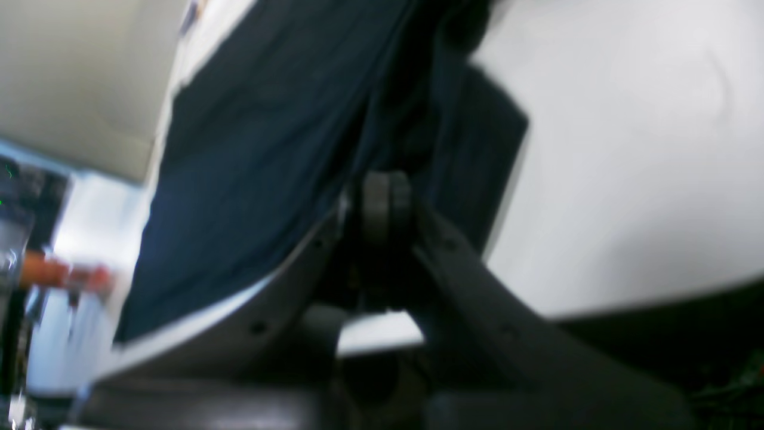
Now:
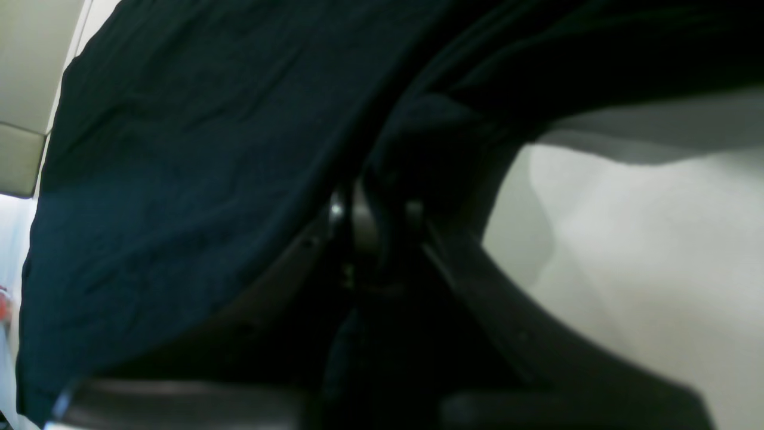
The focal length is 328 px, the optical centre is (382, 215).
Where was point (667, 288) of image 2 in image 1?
[513, 17]
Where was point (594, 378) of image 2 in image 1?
on the gripper
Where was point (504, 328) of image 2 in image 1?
on the gripper
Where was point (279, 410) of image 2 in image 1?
on the gripper
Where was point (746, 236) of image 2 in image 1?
out of view
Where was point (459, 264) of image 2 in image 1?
on the gripper
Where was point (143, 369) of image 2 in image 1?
on the gripper
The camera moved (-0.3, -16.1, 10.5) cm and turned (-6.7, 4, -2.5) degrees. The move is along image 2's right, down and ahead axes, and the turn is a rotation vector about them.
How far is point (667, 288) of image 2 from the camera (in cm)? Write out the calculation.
Match in image 1: (513, 17)
Lens distortion: small
Without the rotation = (513, 17) rotated by (6.7, -4, 2.5) degrees = (506, -27)
Disparity in y = -27 - 288 = -315 px
Pixels from centre = -27 - 215 = -242 px
Depth = (focal length · move down - pixels from centre · move ahead) / disparity = (328 · (-16.1) - (-242) · 10.5) / (-315) = (-5280.8 - (-2541)) / (-315) = -2739.8 / (-315) = 8.7 cm
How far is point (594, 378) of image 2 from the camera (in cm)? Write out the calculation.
Match in image 1: it moves with the camera, so can't triangulate
Estimated depth ≈ 4.7 cm
